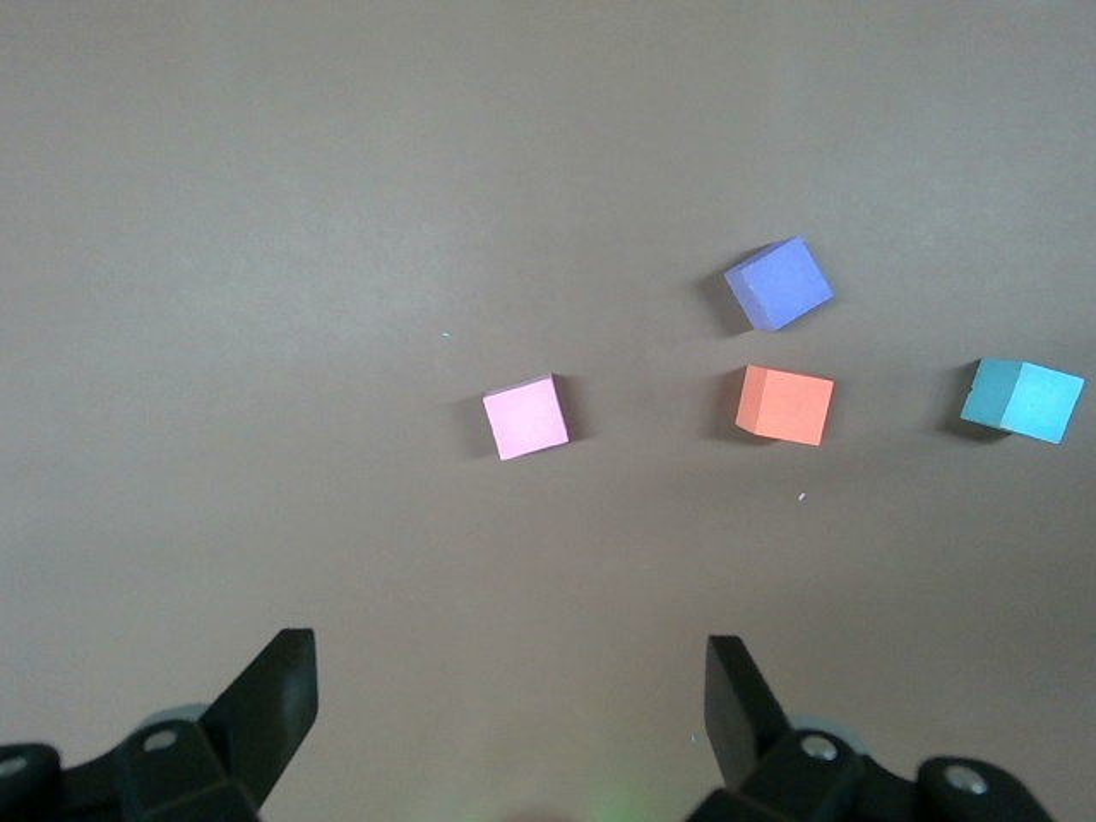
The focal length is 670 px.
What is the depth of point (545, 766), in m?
0.71
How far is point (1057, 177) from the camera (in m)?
0.62
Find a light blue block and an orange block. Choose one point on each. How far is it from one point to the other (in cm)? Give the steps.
Light blue block: at (1021, 398), depth ≈ 58.9 cm
Orange block: at (781, 406), depth ≈ 59.0 cm
Difference across the image ≈ 21.6 cm
Depth difference = 59.0 - 58.9 = 0.1 cm
Straight-line distance = √(difference across the image² + depth difference²) = √(21.6² + 0.1²) = 21.6 cm
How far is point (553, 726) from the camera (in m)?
0.71
